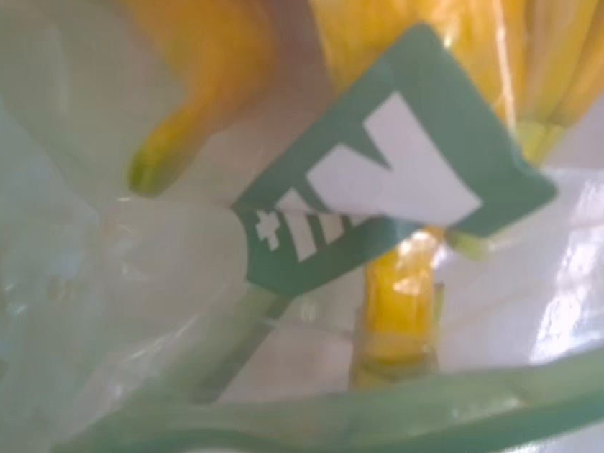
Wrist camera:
Now determine: the point at (70, 291) or the point at (469, 445), which is farther from the camera?
Answer: The point at (70, 291).
Give an estimate of the distance between the point at (129, 320) and the point at (24, 129).
Answer: 6.6 centimetres.
What distance separates the point at (129, 320) from the camera?
Answer: 16.5 centimetres.
Which is closer to the camera if you compare the point at (335, 403) and the point at (175, 226)?
Answer: The point at (335, 403).
Which is more close to camera, the point at (24, 129) or the point at (327, 450)?
Answer: The point at (327, 450).
Not the pixel distance, the real one: how far is the point at (175, 226) from the point at (327, 450)?
Answer: 9.6 centimetres.
